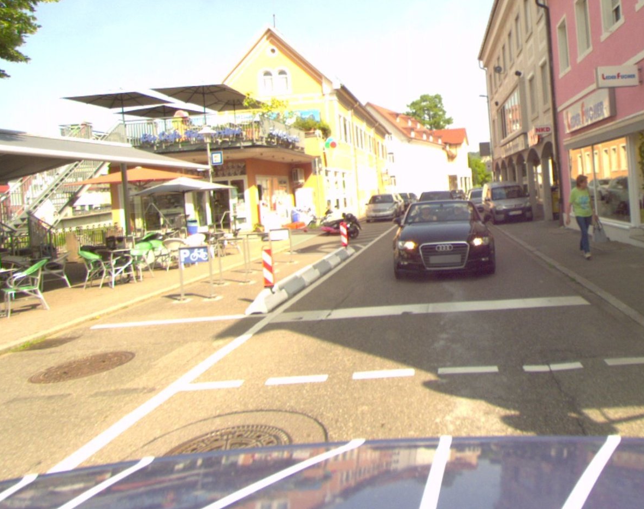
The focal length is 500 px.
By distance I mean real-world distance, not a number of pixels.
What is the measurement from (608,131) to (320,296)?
736 centimetres

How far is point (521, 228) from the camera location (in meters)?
17.8

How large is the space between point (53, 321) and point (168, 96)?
15.7 meters

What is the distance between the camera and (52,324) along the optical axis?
9.03 meters

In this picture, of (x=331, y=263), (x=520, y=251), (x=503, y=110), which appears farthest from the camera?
(x=503, y=110)

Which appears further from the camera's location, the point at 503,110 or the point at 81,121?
the point at 503,110

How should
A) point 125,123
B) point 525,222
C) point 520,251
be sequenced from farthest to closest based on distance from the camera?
point 125,123 → point 525,222 → point 520,251

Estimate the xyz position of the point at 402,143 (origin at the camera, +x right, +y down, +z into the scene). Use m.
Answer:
(11.35, -15.17, 66.61)

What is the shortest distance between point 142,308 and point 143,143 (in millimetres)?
18314

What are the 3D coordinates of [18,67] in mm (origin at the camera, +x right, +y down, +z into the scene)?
(-5186, -3406, 10184)

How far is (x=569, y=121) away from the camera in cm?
1277

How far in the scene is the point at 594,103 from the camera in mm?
10355

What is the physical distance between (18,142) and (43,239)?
20.6 ft

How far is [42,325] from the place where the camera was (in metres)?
9.02

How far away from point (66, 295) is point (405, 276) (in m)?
8.11

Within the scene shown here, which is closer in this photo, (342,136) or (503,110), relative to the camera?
(503,110)

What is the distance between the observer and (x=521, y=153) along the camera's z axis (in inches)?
832

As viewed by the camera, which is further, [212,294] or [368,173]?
[368,173]

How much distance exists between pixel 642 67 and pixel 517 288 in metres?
4.88

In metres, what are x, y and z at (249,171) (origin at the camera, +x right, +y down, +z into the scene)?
(-2.67, -3.45, 21.52)

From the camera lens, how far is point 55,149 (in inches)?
481

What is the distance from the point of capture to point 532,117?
1856 cm

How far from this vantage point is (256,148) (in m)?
21.5
